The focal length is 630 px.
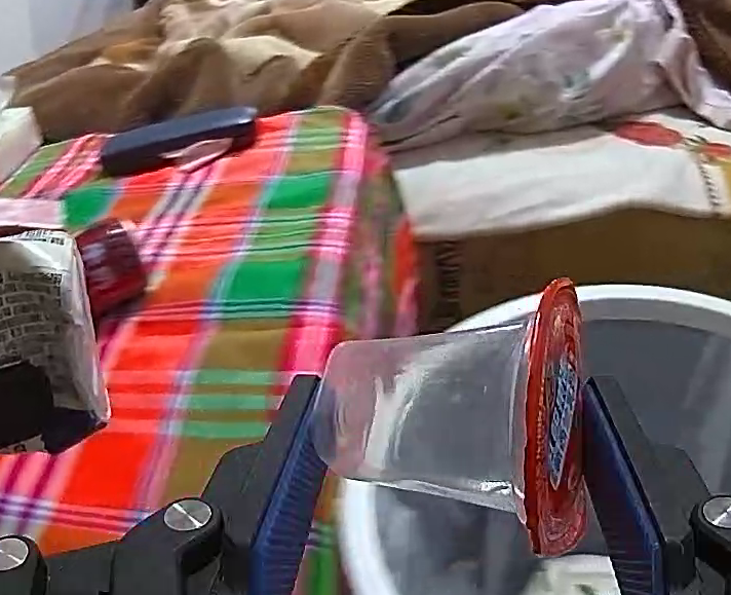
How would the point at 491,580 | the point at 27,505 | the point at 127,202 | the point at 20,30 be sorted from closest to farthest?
the point at 27,505 → the point at 491,580 → the point at 127,202 → the point at 20,30

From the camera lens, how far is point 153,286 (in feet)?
1.236

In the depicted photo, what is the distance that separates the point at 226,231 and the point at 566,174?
40.8 cm

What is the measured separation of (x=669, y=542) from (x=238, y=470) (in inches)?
2.43

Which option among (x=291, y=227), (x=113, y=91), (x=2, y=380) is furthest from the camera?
(x=113, y=91)

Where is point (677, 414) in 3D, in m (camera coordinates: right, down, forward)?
(0.168, 0.068, 0.314)

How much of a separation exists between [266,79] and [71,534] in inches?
24.09

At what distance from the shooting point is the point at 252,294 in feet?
1.157

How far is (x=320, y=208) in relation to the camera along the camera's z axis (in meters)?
0.428

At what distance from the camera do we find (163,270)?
0.390 metres

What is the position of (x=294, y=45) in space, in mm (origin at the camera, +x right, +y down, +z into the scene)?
(-112, -365, 875)

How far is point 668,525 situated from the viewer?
71 millimetres

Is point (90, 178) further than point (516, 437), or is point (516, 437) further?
point (90, 178)

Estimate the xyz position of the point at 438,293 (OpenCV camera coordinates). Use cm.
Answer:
(8.0, -0.4, 69.0)

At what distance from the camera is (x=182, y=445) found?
273mm

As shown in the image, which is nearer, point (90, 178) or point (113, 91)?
point (90, 178)

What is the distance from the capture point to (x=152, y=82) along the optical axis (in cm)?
70.8

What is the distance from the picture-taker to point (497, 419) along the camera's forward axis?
0.279ft

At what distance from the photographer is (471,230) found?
64.8 centimetres

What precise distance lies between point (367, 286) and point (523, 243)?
1.030 ft

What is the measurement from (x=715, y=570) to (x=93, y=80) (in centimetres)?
81.6

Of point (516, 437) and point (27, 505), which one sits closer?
point (516, 437)

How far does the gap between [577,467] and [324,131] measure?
0.481 meters
